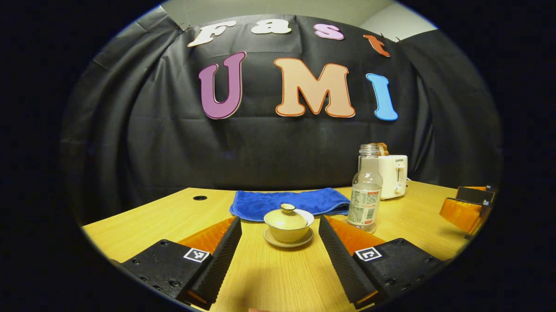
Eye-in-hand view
Which of the two, the pale yellow teacup near x=288, y=223 or pixel x=337, y=159, is further from the camera?
pixel x=337, y=159
Camera distance of the blue towel near x=272, y=202?
~381 millimetres
Tell me which of pixel x=250, y=240 and pixel x=252, y=189 is more distant from the lens.
pixel x=252, y=189
Estimate the real-world distance between the pale yellow teacup near x=288, y=223 and the blue towel near x=272, y=202.
~168 millimetres
